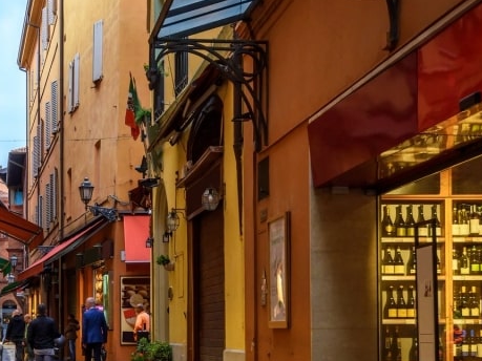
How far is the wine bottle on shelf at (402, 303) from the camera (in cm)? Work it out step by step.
Edge pixels: (402, 285), (402, 318)
True size ≈ 29.7 cm
Apparent size = 318 - 285 = 33 px
Focal length ≈ 870 px
Depth = focal length · true size / apparent size = 870 · 29.7 / 33 = 783.0 cm
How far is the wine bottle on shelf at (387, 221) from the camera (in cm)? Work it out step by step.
Edge pixels: (384, 206), (388, 236)
True size ≈ 28.6 cm
Apparent size = √((388 - 384)² + (236 - 206)²) = 30 px
Depth = focal length · true size / apparent size = 870 · 28.6 / 30 = 829.4 cm
